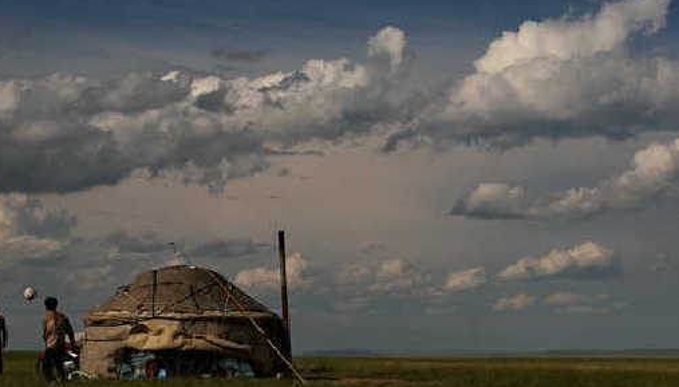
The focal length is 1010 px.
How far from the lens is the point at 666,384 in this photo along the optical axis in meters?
33.5

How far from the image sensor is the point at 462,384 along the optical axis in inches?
1281

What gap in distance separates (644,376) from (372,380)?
1149 centimetres

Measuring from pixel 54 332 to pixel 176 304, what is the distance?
253 inches

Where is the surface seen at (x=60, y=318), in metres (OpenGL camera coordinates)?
(-8.69, -3.89, -32.56)

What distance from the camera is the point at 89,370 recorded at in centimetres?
3828

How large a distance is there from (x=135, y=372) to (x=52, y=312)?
556cm

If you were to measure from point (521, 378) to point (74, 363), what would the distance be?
16.9m

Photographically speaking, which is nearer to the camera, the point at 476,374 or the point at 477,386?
the point at 477,386

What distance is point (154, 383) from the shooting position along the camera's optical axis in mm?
31903

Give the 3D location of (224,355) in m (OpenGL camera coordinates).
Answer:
(-4.14, -5.87, -37.31)

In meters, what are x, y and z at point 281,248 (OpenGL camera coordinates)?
(-2.21, -2.12, -39.53)

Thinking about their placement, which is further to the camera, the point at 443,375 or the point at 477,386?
the point at 443,375

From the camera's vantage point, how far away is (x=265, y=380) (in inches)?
1349

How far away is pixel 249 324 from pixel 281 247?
10.6ft

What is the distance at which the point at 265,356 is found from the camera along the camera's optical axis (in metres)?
38.7

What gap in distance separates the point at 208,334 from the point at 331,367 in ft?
48.4

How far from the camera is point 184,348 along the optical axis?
36.5 metres

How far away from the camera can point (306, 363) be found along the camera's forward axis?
5639cm

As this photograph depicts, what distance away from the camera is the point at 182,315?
37.1 metres
